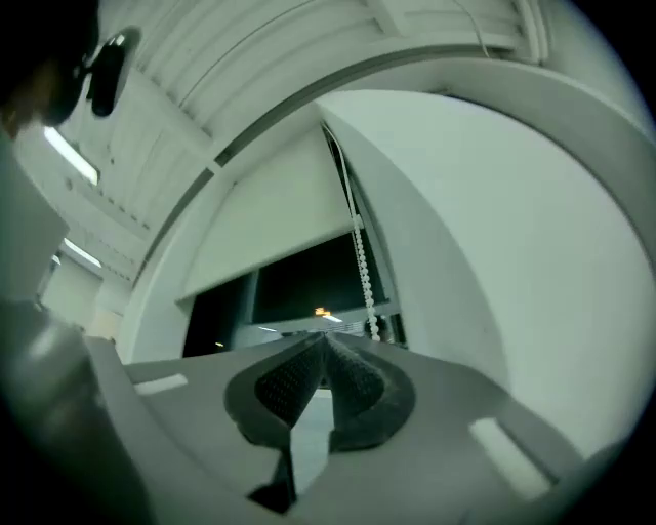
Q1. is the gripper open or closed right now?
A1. looks closed, tips together

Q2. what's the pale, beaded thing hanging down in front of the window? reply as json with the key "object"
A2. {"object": "bead chain"}

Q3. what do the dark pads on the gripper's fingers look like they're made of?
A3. black rubber or soft plastic

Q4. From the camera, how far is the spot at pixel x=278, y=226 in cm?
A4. Around 35.9cm.

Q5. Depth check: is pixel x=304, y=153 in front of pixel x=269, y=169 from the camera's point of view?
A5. Yep.

